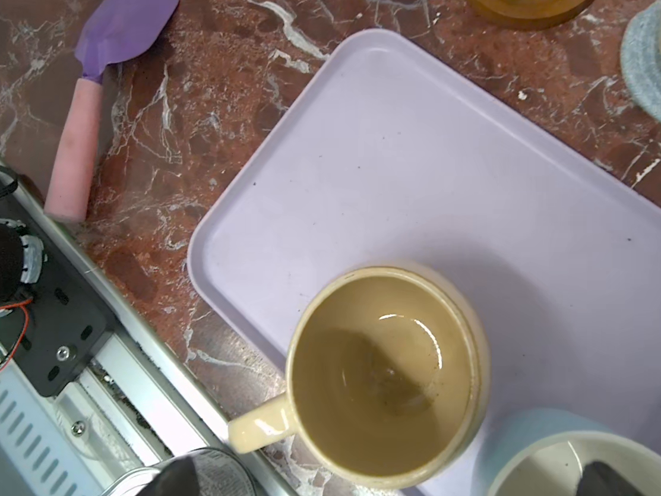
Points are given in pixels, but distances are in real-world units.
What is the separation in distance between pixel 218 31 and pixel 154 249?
0.174 meters

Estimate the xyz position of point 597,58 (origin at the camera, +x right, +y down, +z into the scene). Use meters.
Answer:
(0.184, -0.123, 0.256)

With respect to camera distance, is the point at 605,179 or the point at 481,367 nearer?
the point at 481,367

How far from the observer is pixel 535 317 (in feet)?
0.777

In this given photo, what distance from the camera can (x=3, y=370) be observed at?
0.337 m

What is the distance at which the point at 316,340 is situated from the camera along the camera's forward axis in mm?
197

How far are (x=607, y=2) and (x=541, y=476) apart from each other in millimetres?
300

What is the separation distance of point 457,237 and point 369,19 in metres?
0.175

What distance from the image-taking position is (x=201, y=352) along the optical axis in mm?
298

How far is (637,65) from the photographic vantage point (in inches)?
9.53

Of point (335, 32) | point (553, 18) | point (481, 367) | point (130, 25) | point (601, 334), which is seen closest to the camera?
point (481, 367)

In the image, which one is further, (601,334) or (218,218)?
(218,218)

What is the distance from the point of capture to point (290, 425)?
0.186 meters

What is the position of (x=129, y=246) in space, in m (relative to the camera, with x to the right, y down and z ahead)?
(-0.151, -0.001, 0.331)

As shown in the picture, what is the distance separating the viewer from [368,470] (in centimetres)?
16.9

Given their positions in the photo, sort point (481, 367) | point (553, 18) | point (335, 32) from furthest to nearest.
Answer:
1. point (335, 32)
2. point (553, 18)
3. point (481, 367)

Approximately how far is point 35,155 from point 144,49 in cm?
12.9

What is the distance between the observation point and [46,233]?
0.352 meters

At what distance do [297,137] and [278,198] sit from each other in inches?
1.79

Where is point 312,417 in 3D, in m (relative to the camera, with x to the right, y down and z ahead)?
(-0.007, 0.072, 0.184)

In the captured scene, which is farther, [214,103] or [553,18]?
[214,103]

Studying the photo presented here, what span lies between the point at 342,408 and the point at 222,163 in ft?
0.653

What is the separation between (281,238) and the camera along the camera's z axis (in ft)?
0.963
